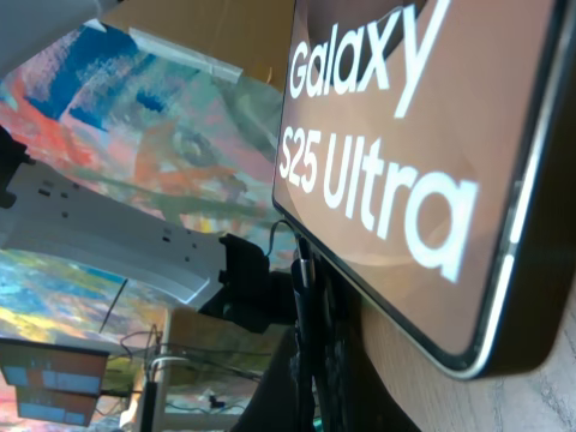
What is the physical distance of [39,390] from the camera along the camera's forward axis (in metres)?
1.70

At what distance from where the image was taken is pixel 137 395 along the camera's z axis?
2.08 meters

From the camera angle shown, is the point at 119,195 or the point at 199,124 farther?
the point at 119,195

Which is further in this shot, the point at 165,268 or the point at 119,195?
the point at 119,195

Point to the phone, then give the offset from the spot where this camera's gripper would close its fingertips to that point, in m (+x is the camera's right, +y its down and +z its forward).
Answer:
[407,180], offset (0.011, -0.039, -0.046)

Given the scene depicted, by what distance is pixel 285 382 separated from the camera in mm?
70

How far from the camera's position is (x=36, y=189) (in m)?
0.32

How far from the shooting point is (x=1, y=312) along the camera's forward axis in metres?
1.61

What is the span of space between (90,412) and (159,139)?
1654 mm

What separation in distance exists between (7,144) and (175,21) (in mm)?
543

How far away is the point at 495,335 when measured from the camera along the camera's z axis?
0.116ft

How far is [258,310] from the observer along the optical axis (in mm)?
427

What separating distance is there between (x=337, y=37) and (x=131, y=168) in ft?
3.53

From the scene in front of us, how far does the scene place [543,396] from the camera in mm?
240

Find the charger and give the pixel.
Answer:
(309, 315)

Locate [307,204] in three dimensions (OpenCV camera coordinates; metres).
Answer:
(0.004, -0.002, 0.082)

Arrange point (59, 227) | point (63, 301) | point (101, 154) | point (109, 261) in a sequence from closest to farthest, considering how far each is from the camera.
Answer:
point (59, 227) → point (109, 261) → point (101, 154) → point (63, 301)

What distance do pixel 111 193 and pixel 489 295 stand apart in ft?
3.96

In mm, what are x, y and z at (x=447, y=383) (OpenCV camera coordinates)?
(130, 137, 311)
